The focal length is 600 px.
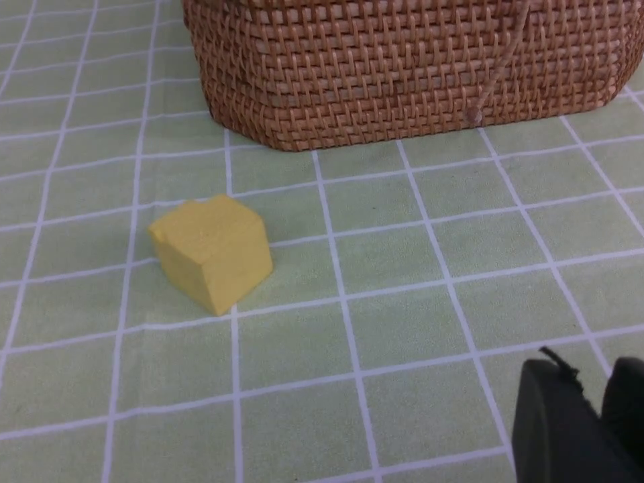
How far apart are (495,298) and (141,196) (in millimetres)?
187

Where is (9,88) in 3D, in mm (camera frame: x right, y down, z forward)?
(-203, -100, 407)

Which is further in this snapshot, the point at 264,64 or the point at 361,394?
the point at 264,64

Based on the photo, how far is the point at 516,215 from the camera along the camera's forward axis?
29.2cm

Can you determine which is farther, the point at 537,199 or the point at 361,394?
the point at 537,199

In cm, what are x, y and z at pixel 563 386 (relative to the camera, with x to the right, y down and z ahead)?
(3.9, 2.4, 9.7)

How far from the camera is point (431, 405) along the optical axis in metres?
0.227

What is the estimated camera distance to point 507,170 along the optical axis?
0.316 meters

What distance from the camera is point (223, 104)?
1.135 ft

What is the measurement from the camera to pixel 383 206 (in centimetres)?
30.4

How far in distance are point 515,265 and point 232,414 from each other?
0.454ft

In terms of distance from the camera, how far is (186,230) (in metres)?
0.252

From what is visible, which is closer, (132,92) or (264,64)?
(264,64)

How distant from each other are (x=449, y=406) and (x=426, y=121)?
0.167 metres

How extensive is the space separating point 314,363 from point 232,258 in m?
0.055

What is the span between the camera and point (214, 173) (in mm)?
332

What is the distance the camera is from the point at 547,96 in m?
0.332

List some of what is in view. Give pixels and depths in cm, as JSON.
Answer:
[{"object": "basket", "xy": [417, 68], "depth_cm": 31.1}, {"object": "yellow foam cube", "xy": [209, 252], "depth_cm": 24.4}]
